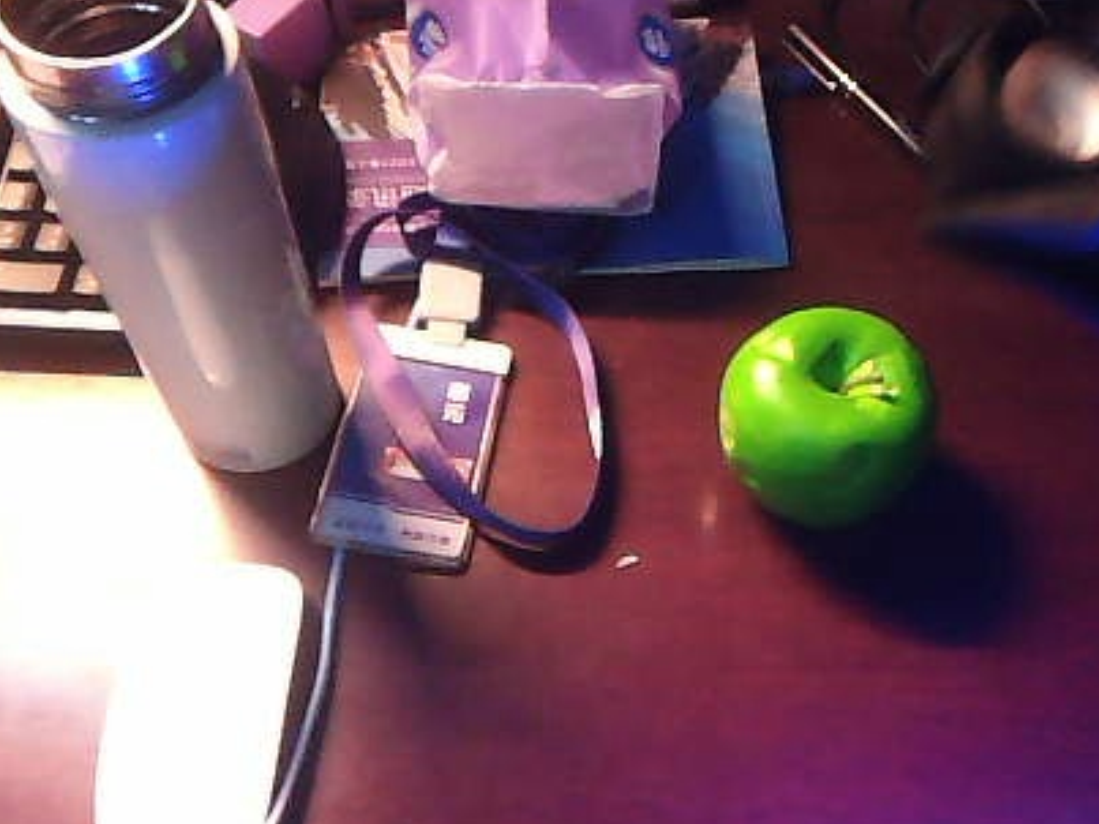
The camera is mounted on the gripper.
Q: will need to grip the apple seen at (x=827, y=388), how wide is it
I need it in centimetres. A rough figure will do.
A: Approximately 8 cm.
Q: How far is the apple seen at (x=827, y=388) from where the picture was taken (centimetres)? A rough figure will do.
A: I'd say 45 cm.
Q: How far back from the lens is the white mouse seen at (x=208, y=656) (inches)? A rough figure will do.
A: Close to 17 in.
